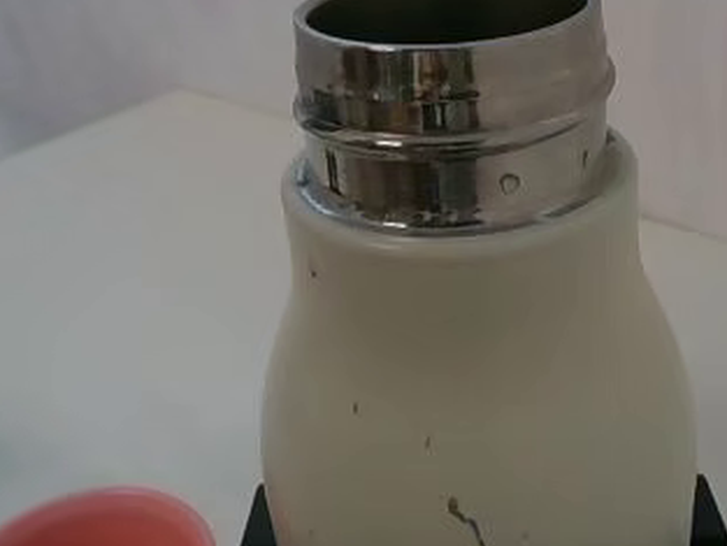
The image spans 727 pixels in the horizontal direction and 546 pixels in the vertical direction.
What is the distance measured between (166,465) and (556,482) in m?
0.286

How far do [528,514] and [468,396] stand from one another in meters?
0.019

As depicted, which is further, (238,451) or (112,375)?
(112,375)

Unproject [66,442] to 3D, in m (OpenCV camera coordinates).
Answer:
(-0.124, 0.071, 0.403)

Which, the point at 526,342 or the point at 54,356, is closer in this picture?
the point at 526,342

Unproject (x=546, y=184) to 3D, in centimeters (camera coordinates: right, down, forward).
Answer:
(2.2, -1.1, 11.0)

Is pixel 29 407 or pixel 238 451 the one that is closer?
pixel 238 451

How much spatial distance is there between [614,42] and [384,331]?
0.384 meters

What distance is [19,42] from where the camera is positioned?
875 mm

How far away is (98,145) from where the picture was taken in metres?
0.688

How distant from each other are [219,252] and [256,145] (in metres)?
0.146

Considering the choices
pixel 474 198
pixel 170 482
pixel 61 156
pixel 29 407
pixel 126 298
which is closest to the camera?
pixel 474 198

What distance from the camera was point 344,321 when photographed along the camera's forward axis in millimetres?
121

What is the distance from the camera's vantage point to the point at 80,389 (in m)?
0.434

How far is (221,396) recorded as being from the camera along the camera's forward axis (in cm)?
41.8

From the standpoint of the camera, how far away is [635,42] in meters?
0.449

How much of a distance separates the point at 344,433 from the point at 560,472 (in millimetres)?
29

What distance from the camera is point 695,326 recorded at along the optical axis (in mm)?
418

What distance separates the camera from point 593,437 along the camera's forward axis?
12.2cm

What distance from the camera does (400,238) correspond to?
0.111 meters

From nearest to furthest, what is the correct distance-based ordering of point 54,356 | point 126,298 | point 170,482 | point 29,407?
point 170,482 < point 29,407 < point 54,356 < point 126,298

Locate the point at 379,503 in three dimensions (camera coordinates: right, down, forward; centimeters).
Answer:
(0.2, 3.1, 12.7)

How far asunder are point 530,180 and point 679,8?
35.9cm
